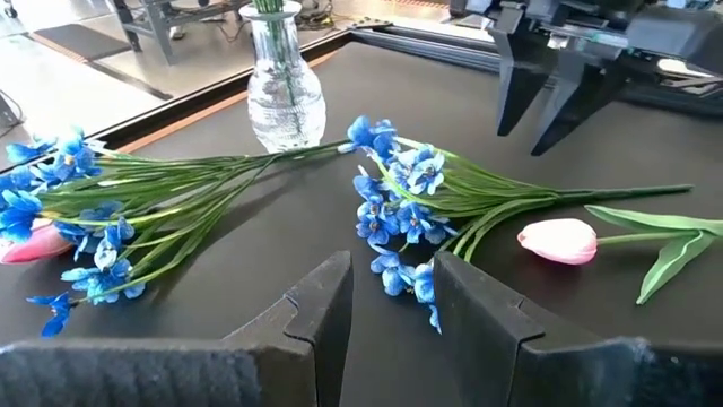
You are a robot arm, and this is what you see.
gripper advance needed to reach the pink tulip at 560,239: 124 millimeters
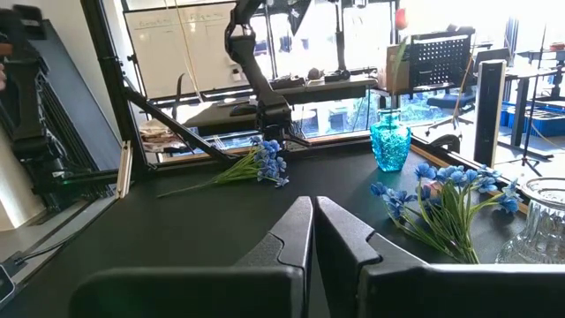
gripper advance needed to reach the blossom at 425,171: 312 millimeters
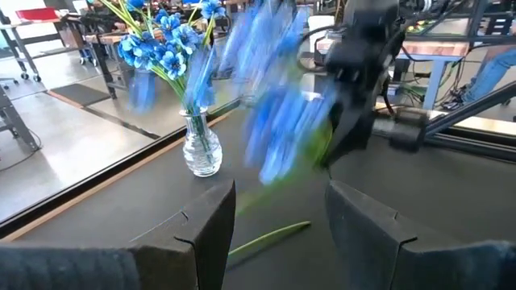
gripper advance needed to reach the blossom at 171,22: 296 millimeters
